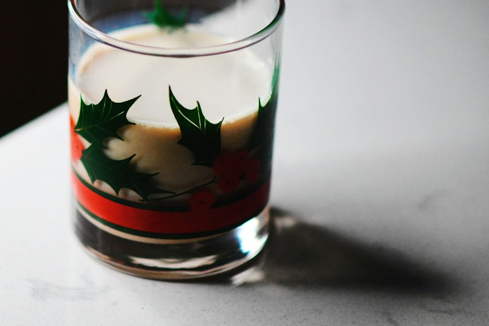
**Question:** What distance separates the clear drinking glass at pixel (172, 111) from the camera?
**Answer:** 484 mm.

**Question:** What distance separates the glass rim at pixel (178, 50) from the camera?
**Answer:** 472 mm.

